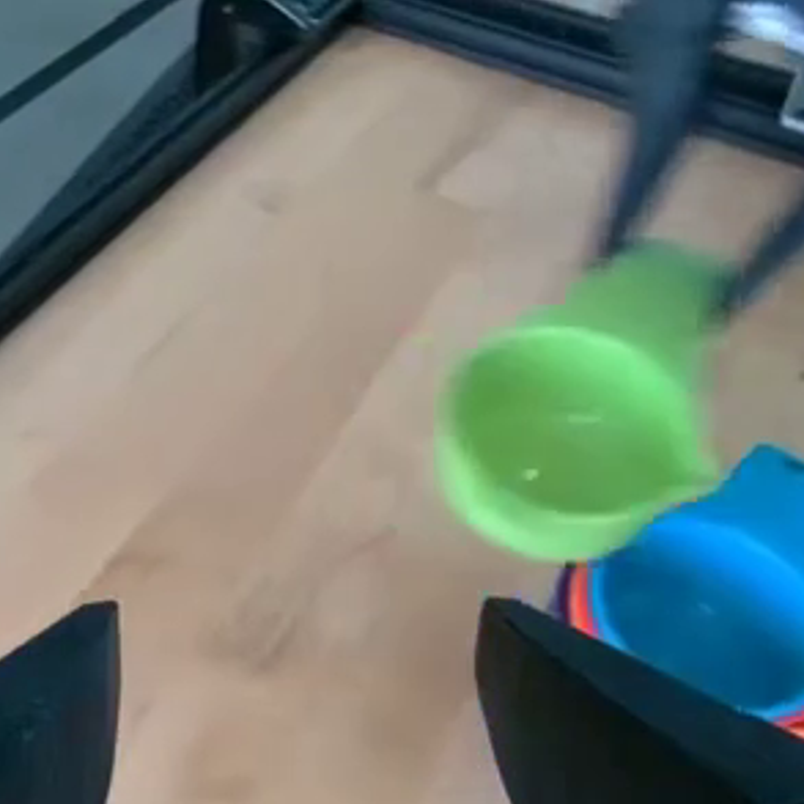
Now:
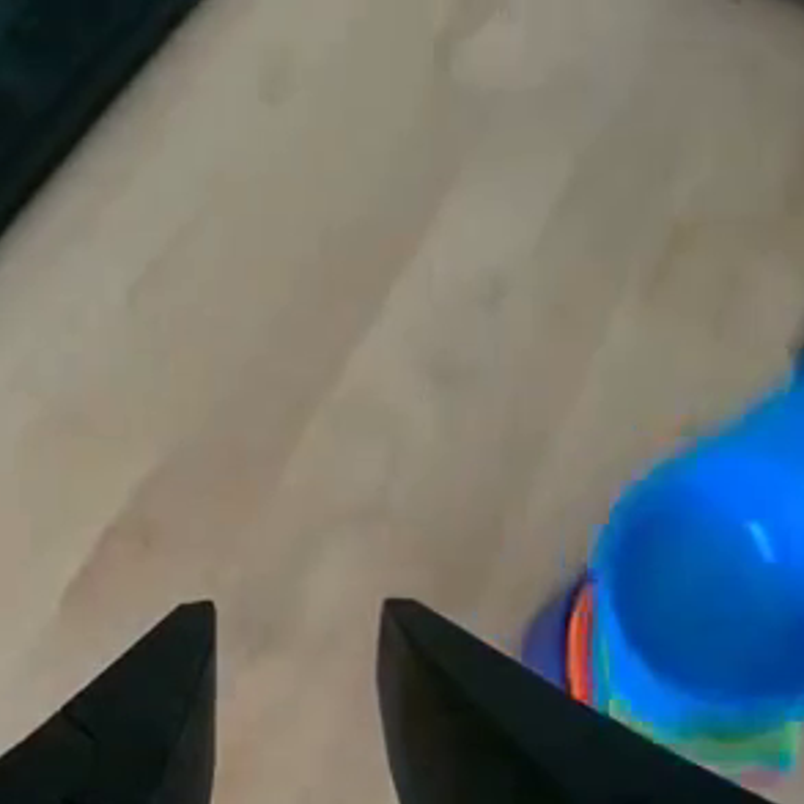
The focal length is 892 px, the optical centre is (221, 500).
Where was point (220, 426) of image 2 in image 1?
[227, 470]
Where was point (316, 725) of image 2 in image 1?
[330, 747]
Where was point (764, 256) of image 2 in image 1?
[746, 333]
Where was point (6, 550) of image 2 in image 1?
[10, 575]
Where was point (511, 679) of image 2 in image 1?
on the gripper
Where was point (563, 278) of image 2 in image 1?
hidden
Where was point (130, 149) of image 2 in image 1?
[146, 254]
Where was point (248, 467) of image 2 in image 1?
[255, 505]
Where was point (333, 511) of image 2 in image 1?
[341, 544]
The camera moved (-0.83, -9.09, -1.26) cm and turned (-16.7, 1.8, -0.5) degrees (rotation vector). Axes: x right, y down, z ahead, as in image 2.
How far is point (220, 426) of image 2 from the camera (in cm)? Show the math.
Same point in image 1: (227, 470)
Lens distortion: small
Corrected for the turn = (227, 470) rotated by (16.7, -1.8, 0.5) degrees = (200, 199)
Shift in y = 199 − 426 = -227 px
Pixels from centre = 199 − 500 = -301 px
Depth = (focal length × move down − pixels from centre × move ahead) / shift = (892 × (-9.09) − (-301) × (-1.26)) / (-227) = (-8108.28 − 379.26) / (-227) = -8487.54 / (-227) = 37.4 cm
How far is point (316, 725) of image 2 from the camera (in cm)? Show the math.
Same point in image 1: (330, 747)
Lens distortion: small
Corrected for the turn = (330, 747) rotated by (16.7, -1.8, 0.5) degrees = (297, 481)
Shift in y = 481 − 725 = -244 px
Pixels from centre = 481 − 500 = -19 px
Depth = (focal length × move down − pixels from centre × move ahead) / shift = (892 × (-9.09) − (-19) × (-1.26)) / (-244) = (-8108.28 − 23.94) / (-244) = -8132.22 / (-244) = 33.3 cm
